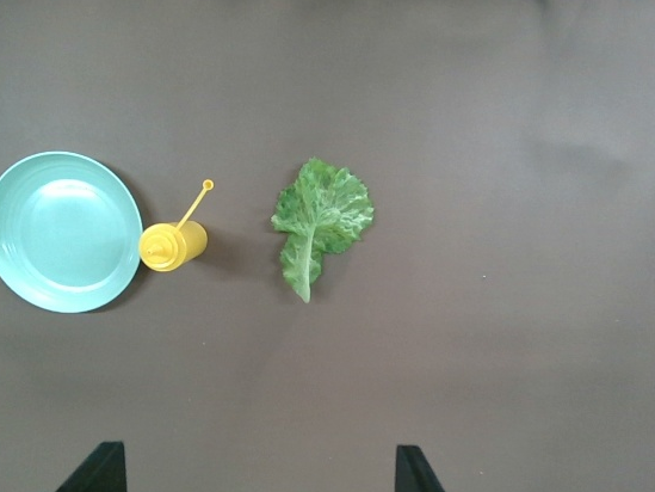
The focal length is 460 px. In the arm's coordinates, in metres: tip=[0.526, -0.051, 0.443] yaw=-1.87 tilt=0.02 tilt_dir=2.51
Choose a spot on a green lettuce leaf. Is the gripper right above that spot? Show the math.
Green lettuce leaf: at (325, 210)
Where the gripper would land: (285, 287)
Error right in the image ≈ 0.051 m
Error up in the image ≈ 0.098 m
Image right, in the arm's axes = (cos(yaw), sin(yaw)) = (cos(-1.87), sin(-1.87)) = (-0.295, -0.956)
Image up, in the arm's axes = (-sin(yaw), cos(yaw)) = (0.956, -0.295)
Move = error right × image right + error up × image up = 0.051 × (-0.295, -0.956) + 0.098 × (0.956, -0.295) = (0.079, -0.078) m
Target = tip + move = (0.526, -0.051) + (0.079, -0.078) = (0.605, -0.129) m
Distance to move = √(0.079² + (-0.078)²) = 0.111 m
Lined up (within 0.02 m)? 0.111 ≥ 0.02, so no
